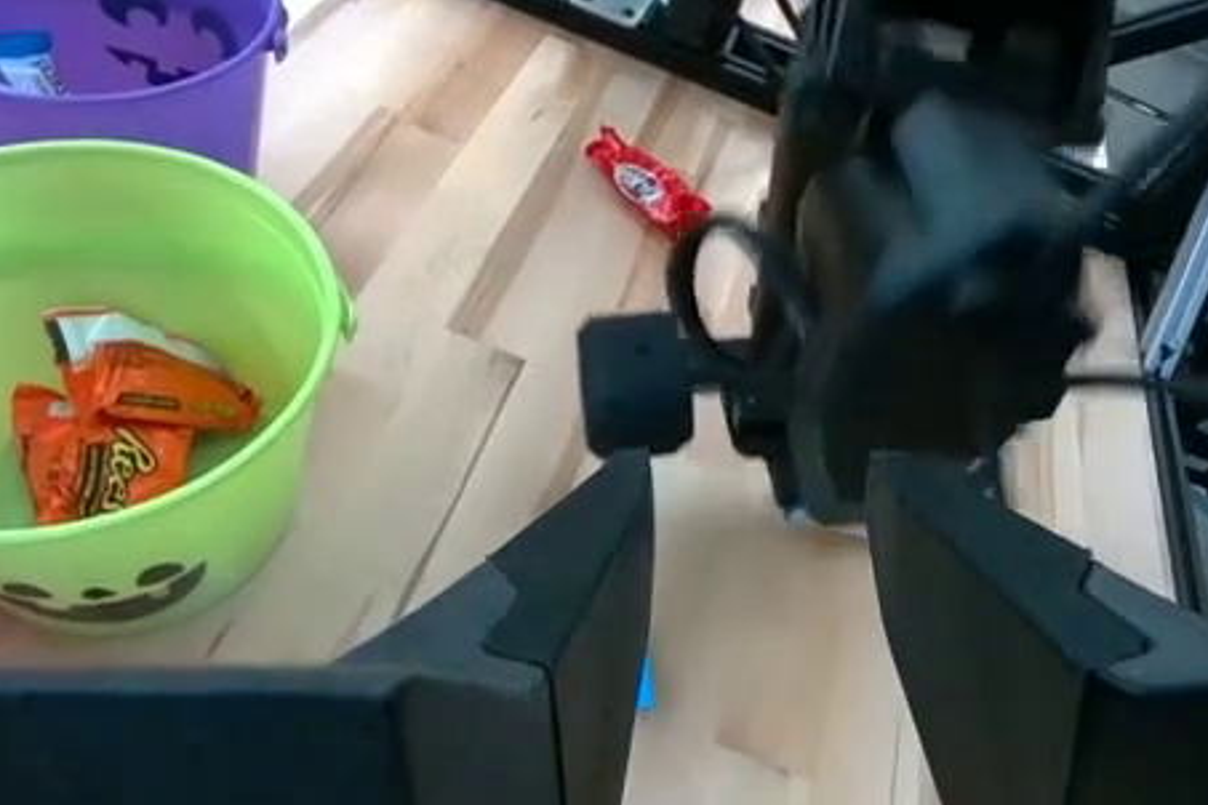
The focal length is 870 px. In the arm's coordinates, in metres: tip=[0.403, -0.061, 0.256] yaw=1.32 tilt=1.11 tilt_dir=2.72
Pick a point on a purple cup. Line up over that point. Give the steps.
Purple cup: pixel (41, 9)
Going straight down, the gripper lands: below the picture
Error right in the picture: about -0.259 m
Error up in the picture: about 0.311 m
Picture right, in the arm's axes = (cos(yaw), sin(yaw)) = (cos(1.32), sin(1.32)) = (0.248, 0.969)
Picture up, in the arm's axes = (-sin(yaw), cos(yaw)) = (-0.969, 0.248)
Move = error right * picture right + error up * picture up = -0.259 * (0.248, 0.969) + 0.311 * (-0.969, 0.248) = (-0.366, -0.174) m
Goal = tip + move = (0.403, -0.061) + (-0.366, -0.174) = (0.037, -0.235) m
Distance to move = sqrt((-0.366)^2 + (-0.174)^2) = 0.405 m
Lined up to begin with (within 0.02 m)? 0.405 >= 0.02, so no
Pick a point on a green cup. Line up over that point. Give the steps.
Green cup: pixel (68, 385)
Going straight down, the gripper lands: below the picture
Error right in the picture: about -0.179 m
Error up in the picture: about 0.138 m
Picture right, in the arm's axes = (cos(yaw), sin(yaw)) = (cos(1.32), sin(1.32)) = (0.248, 0.969)
Picture up, in the arm's axes = (-sin(yaw), cos(yaw)) = (-0.969, 0.248)
Move = error right * picture right + error up * picture up = -0.179 * (0.248, 0.969) + 0.138 * (-0.969, 0.248) = (-0.178, -0.139) m
Goal = tip + move = (0.403, -0.061) + (-0.178, -0.139) = (0.225, -0.200) m
Distance to move = sqrt((-0.178)^2 + (-0.139)^2) = 0.226 m
Lined up to begin with (within 0.02 m)? 0.226 >= 0.02, so no
